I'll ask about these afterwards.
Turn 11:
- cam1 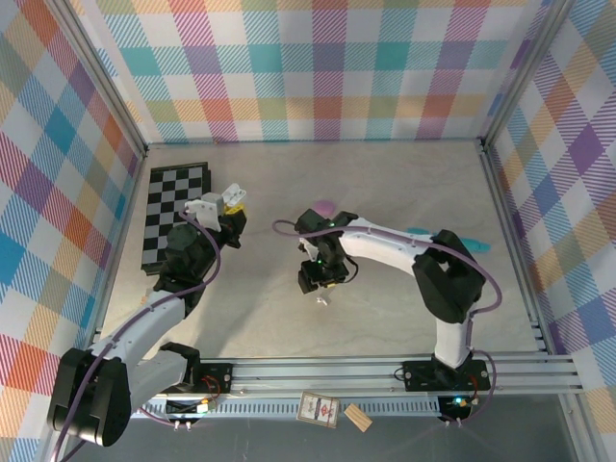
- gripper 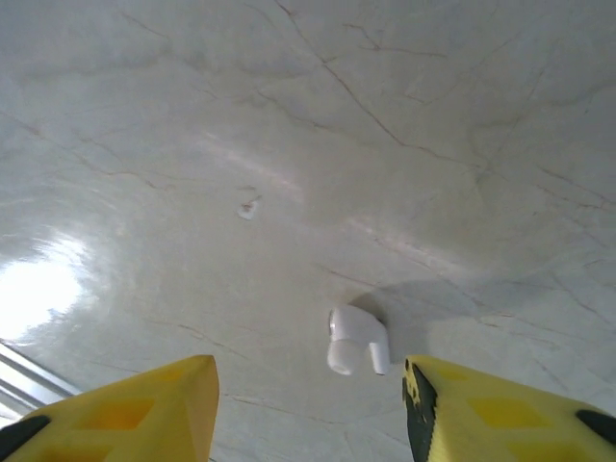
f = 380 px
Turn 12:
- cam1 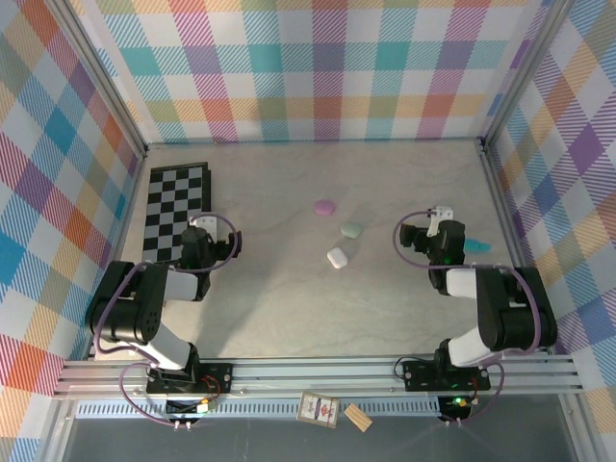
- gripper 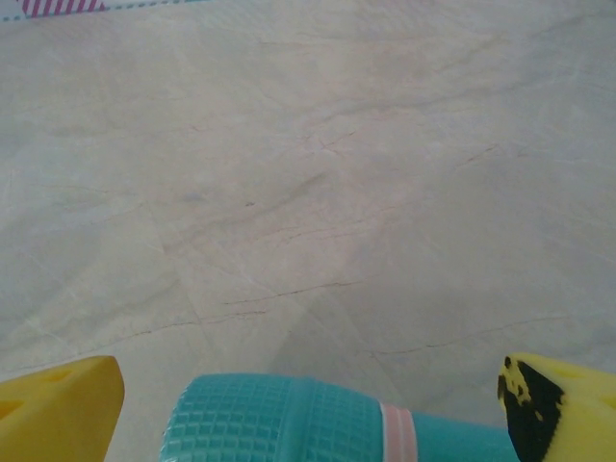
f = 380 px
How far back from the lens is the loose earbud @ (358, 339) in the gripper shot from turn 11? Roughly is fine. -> 13cm
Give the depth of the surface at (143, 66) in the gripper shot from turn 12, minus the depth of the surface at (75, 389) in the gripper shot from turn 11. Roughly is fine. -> 8cm
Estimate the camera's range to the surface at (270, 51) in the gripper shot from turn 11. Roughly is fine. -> 10cm
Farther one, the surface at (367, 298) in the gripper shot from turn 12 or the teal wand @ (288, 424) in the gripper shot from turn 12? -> The surface at (367, 298) in the gripper shot from turn 12
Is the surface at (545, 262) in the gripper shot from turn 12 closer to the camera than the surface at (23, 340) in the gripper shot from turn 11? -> Yes
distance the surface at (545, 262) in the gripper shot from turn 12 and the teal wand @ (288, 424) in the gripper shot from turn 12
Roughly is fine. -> 14cm
